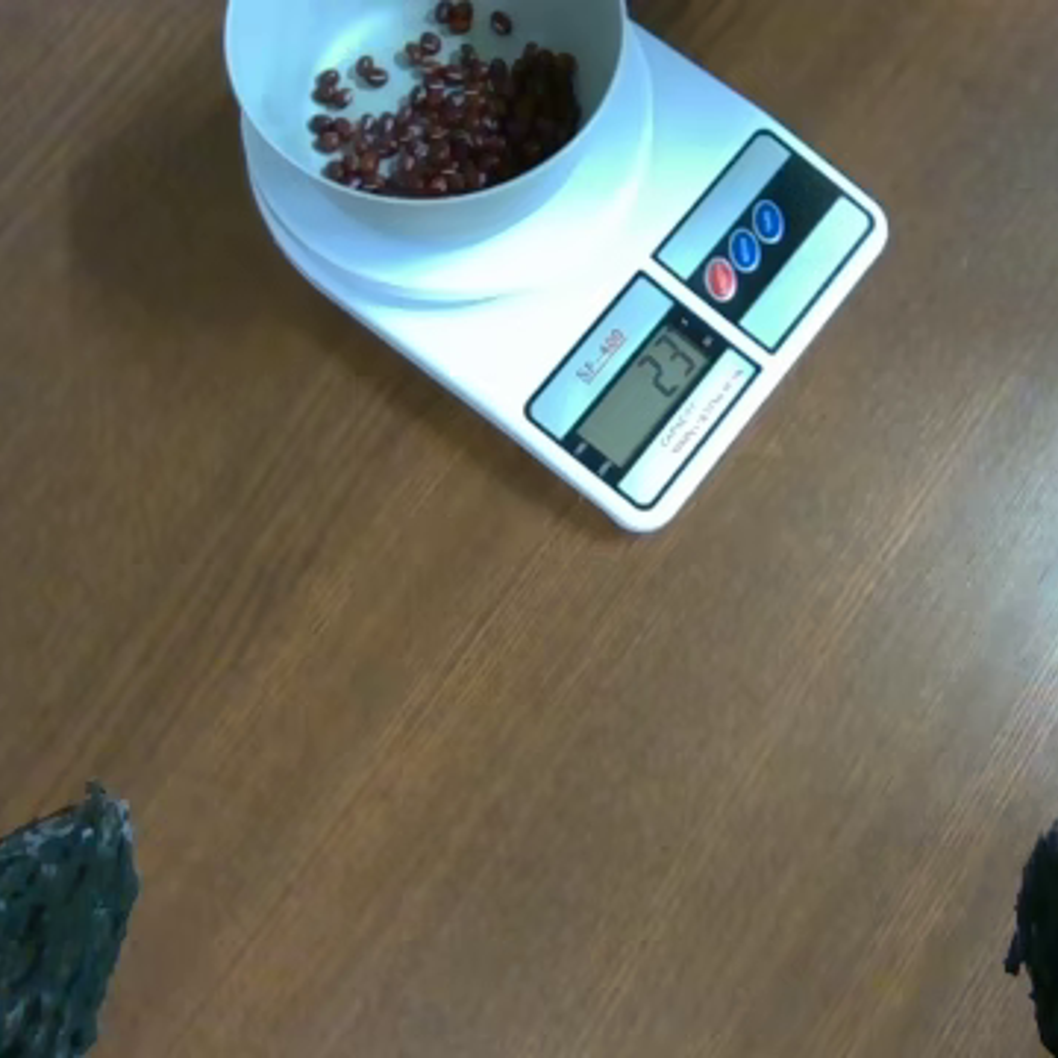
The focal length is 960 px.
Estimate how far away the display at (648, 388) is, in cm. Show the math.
Real size ≈ 5.1 cm
Edges: (599, 448), (689, 340)
Size in the image = √((689 - 599)² + (448 - 340)²) = 141 px
Depth = focal length · real size / size in the image = 960 · 5.1 / 141 = 34.7 cm
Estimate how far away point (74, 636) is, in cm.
32.8
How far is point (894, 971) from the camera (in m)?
0.310
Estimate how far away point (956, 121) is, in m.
0.377
